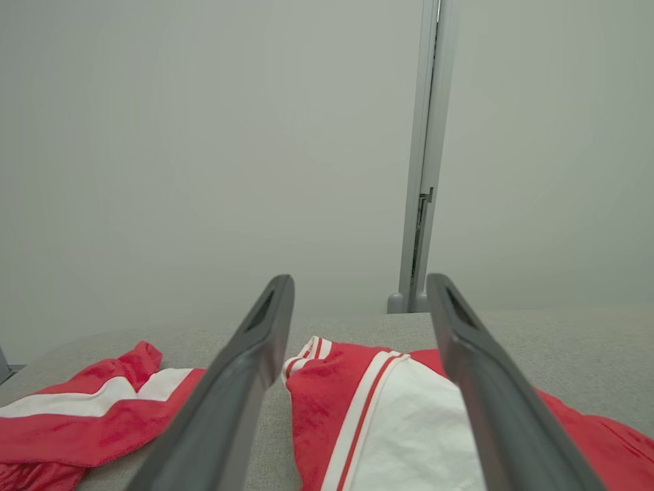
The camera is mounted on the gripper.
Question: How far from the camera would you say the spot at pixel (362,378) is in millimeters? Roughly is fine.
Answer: 241 mm

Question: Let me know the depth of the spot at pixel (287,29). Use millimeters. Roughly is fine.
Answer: 638 mm

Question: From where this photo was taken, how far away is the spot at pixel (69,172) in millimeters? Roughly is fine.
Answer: 709 mm

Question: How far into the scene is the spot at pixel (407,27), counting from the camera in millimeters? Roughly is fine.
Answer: 639 mm

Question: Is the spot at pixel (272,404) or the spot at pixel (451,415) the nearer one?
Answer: the spot at pixel (451,415)

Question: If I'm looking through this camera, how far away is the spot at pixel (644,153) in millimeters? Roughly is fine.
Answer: 718 mm

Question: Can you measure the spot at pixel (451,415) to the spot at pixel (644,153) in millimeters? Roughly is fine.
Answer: 913 mm

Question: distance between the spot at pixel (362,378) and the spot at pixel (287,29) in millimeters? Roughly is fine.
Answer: 642 mm

